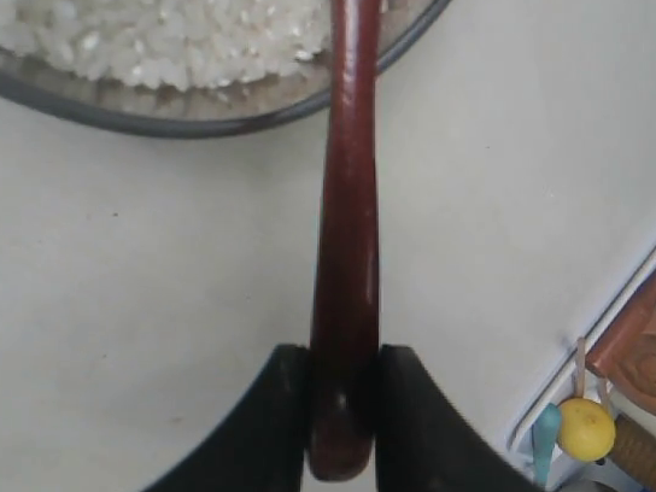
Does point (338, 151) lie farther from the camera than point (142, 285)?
No.

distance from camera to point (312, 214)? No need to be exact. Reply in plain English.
About 23 cm.

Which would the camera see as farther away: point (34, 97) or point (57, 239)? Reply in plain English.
The more distant is point (57, 239).

